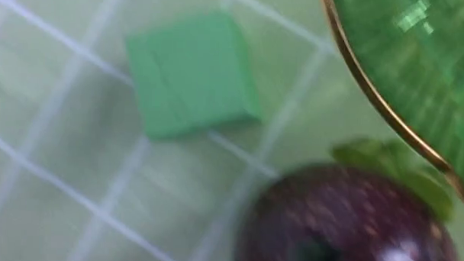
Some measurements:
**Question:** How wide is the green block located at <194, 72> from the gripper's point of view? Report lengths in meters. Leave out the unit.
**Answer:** 0.039

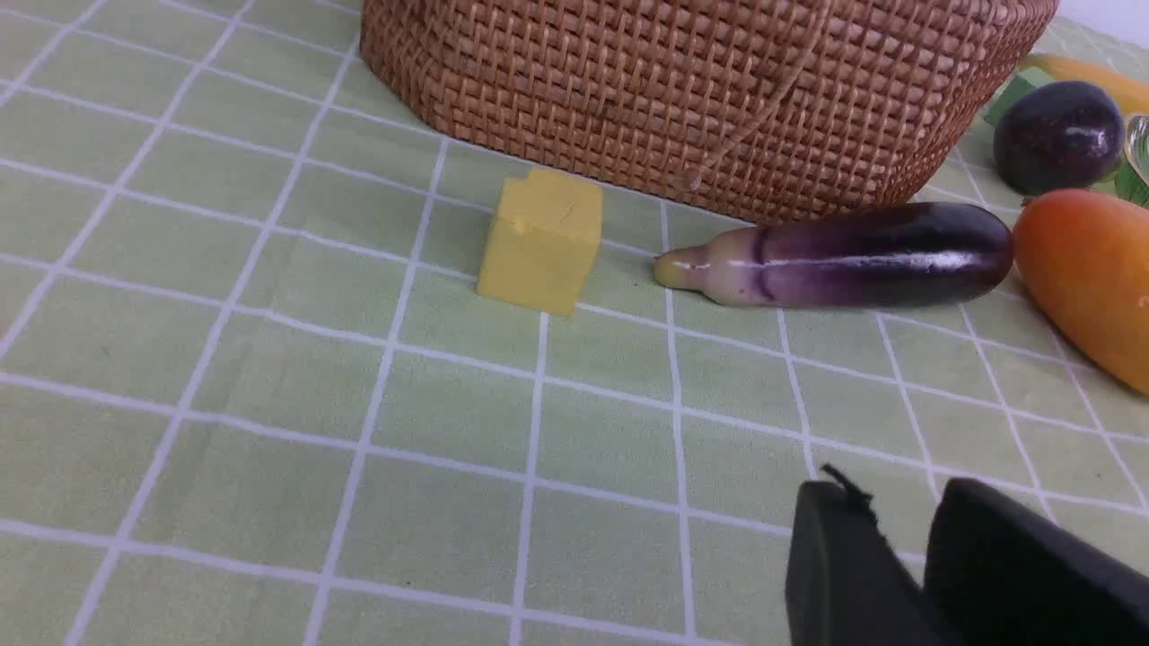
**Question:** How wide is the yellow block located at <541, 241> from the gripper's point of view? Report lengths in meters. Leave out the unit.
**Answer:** 0.035

